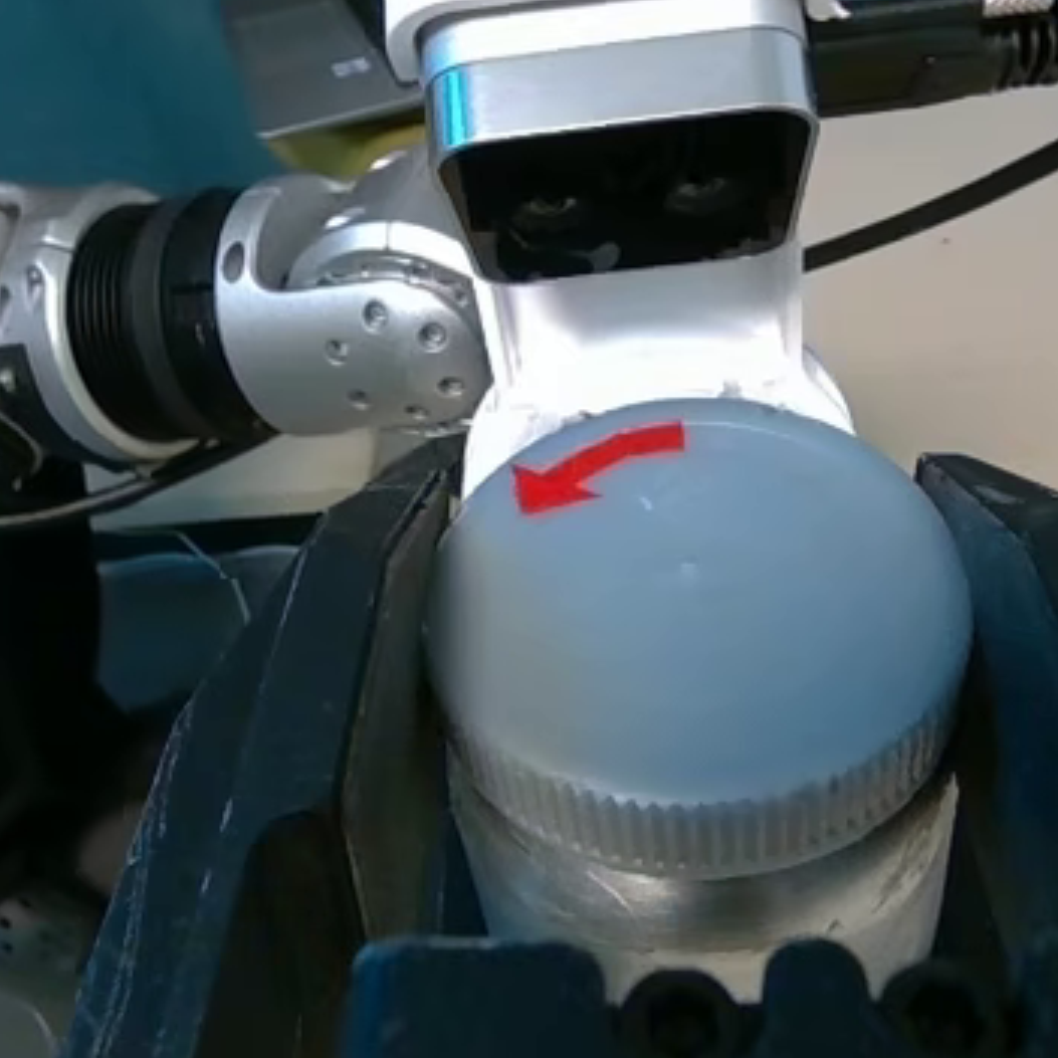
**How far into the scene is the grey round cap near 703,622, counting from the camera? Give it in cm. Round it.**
10 centimeters

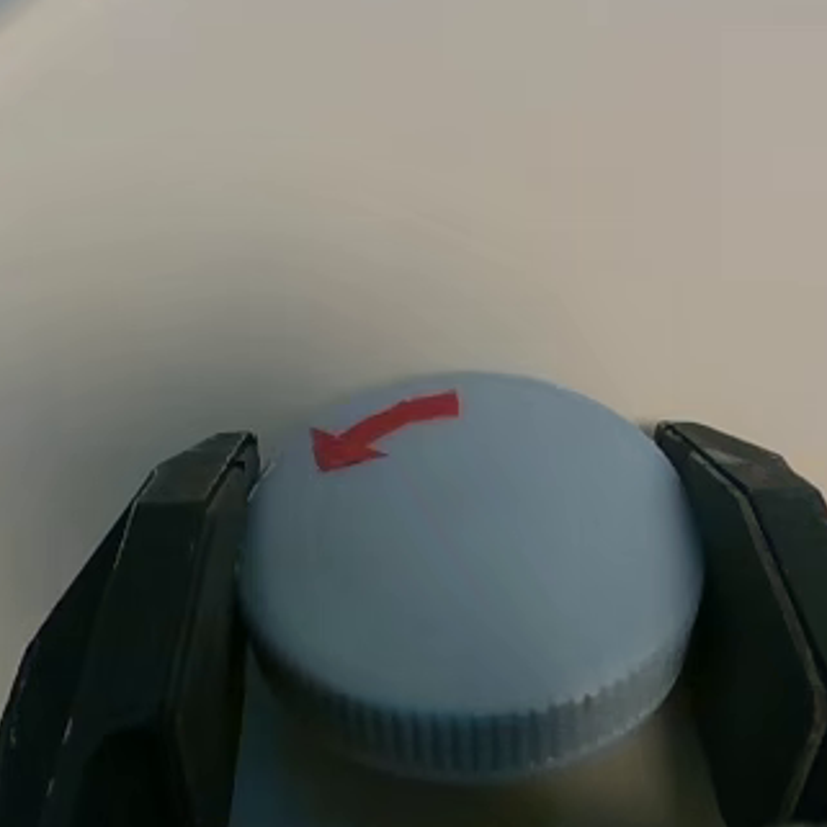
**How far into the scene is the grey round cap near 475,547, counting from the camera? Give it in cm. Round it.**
10 centimeters

